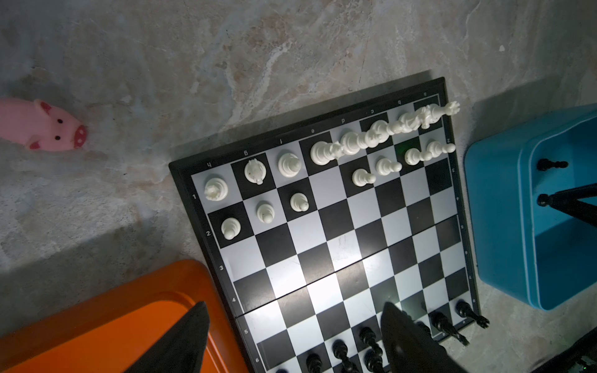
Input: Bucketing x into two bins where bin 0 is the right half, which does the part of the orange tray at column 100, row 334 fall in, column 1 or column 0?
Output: column 1
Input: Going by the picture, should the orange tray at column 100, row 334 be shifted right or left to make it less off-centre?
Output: right
